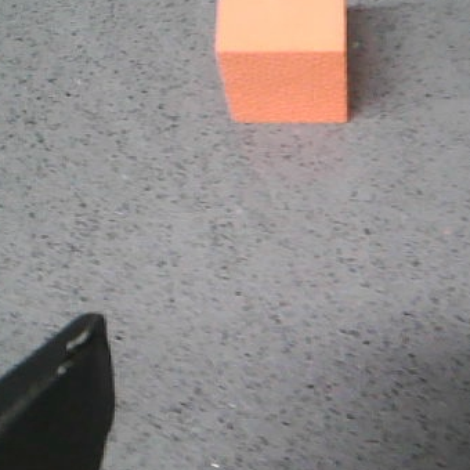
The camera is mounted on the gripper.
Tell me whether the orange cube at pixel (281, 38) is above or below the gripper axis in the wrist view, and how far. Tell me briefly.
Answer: Go 2.1cm up.
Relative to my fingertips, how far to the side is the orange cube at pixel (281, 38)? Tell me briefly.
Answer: It comes to 1.7cm to the left.
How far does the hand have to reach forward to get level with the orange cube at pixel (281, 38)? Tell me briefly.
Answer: 21.0cm forward.
